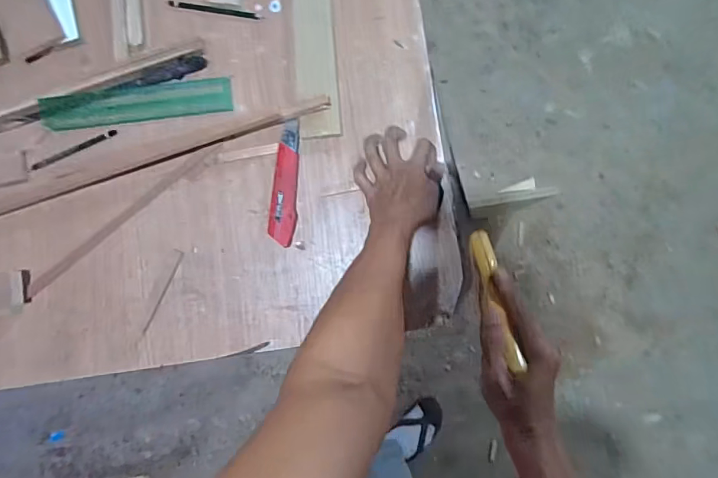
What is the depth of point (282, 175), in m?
0.586
